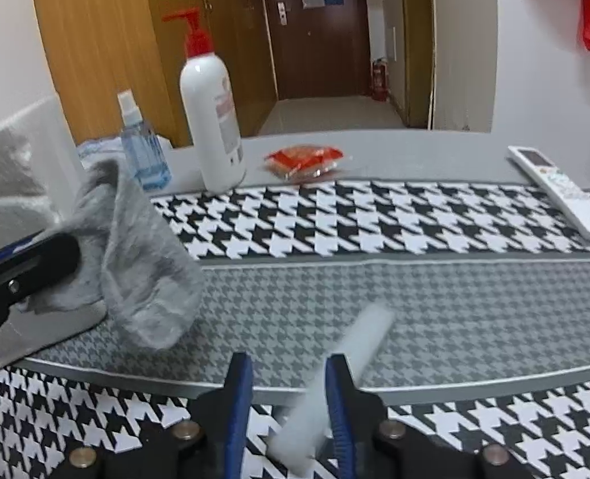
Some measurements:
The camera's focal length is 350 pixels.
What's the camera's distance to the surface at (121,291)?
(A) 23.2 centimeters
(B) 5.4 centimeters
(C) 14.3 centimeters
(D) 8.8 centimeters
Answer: C
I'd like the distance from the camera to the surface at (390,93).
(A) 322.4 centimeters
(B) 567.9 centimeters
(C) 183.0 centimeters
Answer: A
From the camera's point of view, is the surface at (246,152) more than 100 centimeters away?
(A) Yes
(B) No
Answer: B
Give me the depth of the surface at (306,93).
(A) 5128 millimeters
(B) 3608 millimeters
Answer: B
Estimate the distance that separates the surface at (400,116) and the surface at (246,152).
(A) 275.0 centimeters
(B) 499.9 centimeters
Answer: A
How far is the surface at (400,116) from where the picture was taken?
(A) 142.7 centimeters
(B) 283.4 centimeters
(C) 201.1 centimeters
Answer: B
